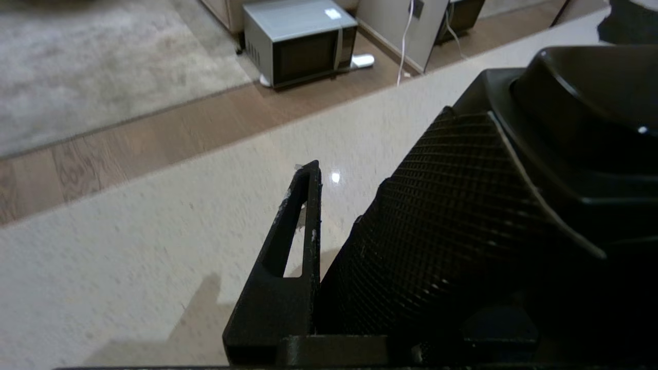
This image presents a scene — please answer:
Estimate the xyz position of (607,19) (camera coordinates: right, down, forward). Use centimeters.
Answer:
(53.0, -32.7, 62.9)

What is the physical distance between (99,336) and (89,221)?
0.339 ft

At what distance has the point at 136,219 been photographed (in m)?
0.297

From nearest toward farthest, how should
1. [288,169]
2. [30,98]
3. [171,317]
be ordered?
[171,317], [288,169], [30,98]

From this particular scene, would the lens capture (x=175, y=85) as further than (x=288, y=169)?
Yes

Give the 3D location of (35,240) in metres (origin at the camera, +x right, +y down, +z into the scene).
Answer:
(-0.246, 0.042, 0.273)

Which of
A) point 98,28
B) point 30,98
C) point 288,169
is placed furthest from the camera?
point 98,28

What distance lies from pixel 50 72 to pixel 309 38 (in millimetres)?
1140

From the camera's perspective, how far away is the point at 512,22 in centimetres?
218.8

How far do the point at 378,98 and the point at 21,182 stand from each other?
1346mm

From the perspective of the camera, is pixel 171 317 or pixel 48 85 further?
pixel 48 85

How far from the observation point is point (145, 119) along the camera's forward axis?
1.368m

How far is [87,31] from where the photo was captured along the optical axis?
1.617m

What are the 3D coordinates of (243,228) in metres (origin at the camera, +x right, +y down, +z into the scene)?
(-0.080, 0.036, 0.307)

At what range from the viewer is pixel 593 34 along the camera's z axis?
0.592 meters

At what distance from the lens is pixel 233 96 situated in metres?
1.500

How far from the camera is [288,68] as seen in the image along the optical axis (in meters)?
1.484

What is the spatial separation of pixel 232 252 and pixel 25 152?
1.395 meters

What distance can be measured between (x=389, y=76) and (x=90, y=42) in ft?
4.807

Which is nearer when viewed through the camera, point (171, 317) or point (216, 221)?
point (171, 317)

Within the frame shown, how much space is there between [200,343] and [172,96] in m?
1.445

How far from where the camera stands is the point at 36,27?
158.3 cm

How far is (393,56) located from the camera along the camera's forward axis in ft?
5.816
